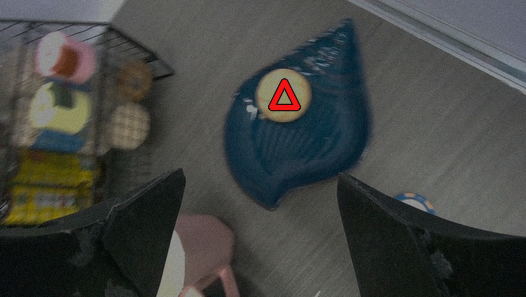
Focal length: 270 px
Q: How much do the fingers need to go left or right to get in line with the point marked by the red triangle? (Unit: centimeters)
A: Right 2 centimetres.
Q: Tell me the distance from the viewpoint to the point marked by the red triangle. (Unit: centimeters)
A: 28 centimetres.
